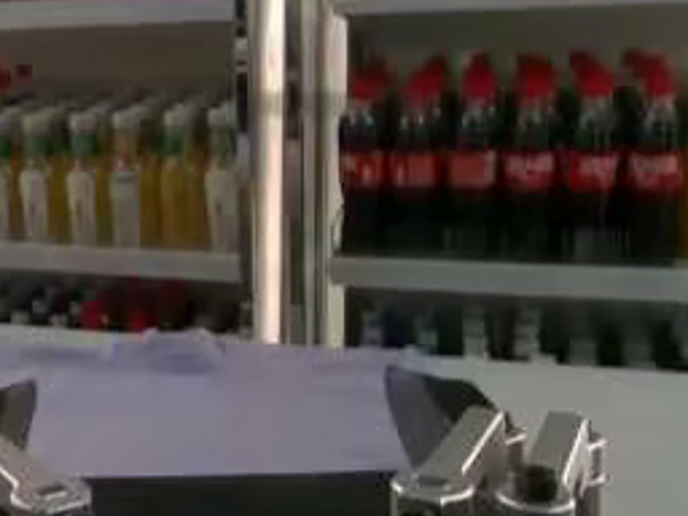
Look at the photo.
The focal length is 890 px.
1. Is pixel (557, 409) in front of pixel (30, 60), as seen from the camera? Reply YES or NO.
YES
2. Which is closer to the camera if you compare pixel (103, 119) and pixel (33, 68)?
pixel (103, 119)
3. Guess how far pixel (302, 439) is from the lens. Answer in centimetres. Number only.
49.9
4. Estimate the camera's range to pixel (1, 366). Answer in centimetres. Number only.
55.6
